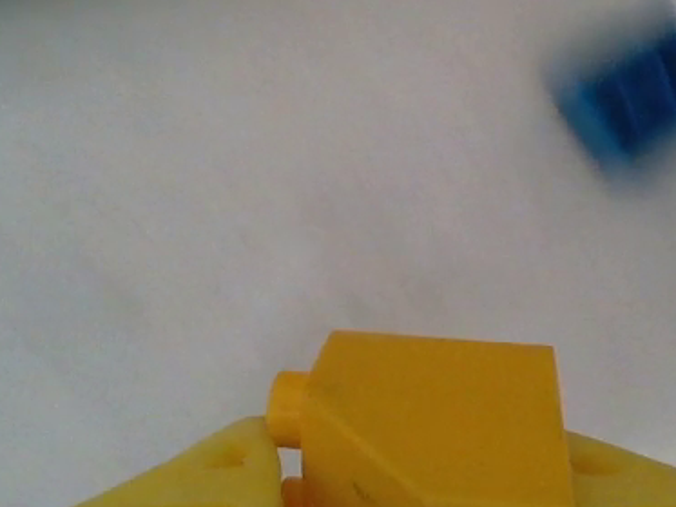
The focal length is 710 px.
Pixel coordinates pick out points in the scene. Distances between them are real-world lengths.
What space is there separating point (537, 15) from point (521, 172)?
44 mm

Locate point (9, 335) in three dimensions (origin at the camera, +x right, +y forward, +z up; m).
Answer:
(-0.085, 0.196, -0.021)

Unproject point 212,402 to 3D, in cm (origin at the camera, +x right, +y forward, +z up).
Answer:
(-3.2, 19.5, -3.9)

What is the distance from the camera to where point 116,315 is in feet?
0.639

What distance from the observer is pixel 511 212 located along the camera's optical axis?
0.191 meters

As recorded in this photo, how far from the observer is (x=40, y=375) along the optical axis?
0.196 meters

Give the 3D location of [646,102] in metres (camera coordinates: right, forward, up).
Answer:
(0.077, 0.169, 0.038)

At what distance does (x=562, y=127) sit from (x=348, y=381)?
131 mm

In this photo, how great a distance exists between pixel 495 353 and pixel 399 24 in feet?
0.416

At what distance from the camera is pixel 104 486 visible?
0.197m

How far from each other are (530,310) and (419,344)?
4.33 inches

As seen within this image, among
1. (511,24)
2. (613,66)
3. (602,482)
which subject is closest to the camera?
(602,482)

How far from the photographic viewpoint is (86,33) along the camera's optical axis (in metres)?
0.192

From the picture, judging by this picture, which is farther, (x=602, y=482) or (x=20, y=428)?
(x=20, y=428)

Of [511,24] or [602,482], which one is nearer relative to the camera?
[602,482]

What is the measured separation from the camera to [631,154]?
0.189m

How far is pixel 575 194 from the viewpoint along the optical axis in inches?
7.49

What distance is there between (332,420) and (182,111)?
0.133 m

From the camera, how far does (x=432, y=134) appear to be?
0.191 metres

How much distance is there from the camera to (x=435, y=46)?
19.0cm

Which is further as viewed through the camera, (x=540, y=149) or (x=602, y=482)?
(x=540, y=149)

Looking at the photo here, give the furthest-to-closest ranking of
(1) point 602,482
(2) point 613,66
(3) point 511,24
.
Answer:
(3) point 511,24 > (2) point 613,66 > (1) point 602,482

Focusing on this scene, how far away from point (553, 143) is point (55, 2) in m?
0.139
